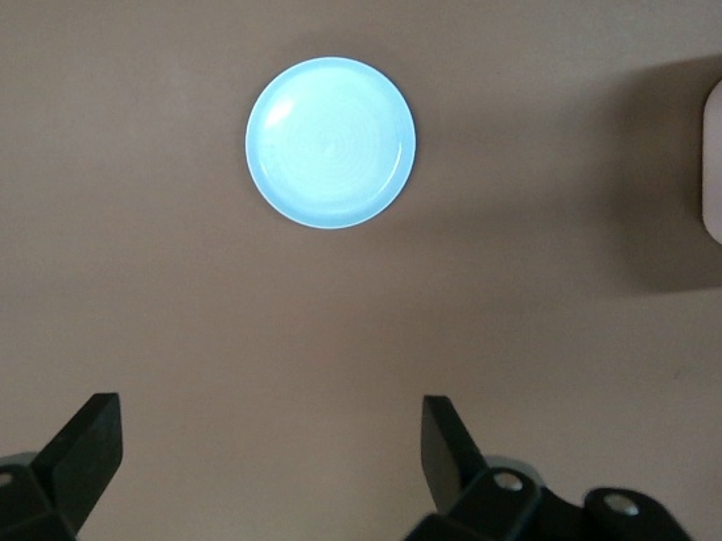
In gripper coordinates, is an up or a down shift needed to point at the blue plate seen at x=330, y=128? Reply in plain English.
For pointing at the blue plate seen at x=330, y=128, the required vertical shift in the end effector's frame is up.
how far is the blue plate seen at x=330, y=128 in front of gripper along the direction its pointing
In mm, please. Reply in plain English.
The fingertips would draw level with the blue plate seen at x=330, y=128 after a forward move of 414 millimetres.
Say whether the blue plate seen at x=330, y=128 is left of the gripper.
No.
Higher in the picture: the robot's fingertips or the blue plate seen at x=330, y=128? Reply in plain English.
The blue plate seen at x=330, y=128 is higher in the picture.
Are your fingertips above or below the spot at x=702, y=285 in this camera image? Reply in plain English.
The fingertips appear below the spot at x=702, y=285 in the camera image.
